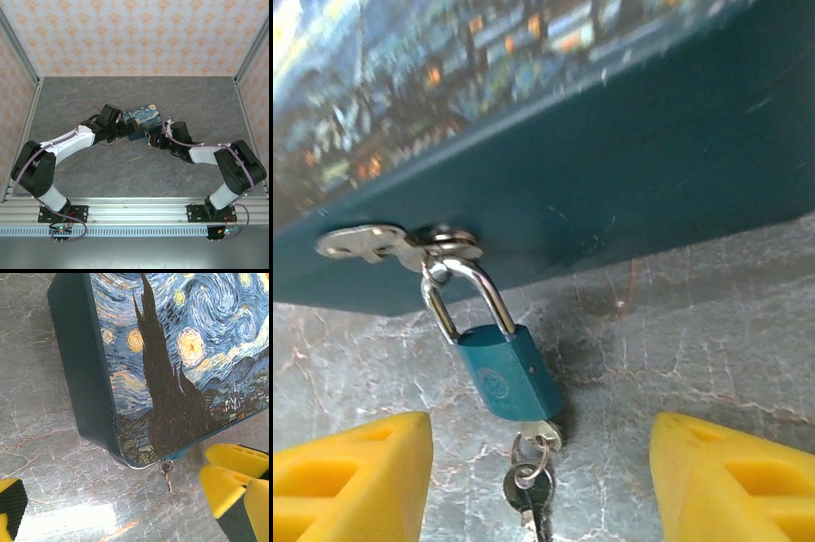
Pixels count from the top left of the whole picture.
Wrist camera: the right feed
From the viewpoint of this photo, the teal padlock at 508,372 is 10.9cm away.
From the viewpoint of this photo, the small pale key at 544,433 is 12.6cm away.
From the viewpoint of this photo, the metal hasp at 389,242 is 9.1cm away.
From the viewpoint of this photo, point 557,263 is 12.3cm away.
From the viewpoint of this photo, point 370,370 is 18.4cm away.
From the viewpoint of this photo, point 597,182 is 7.6cm away.
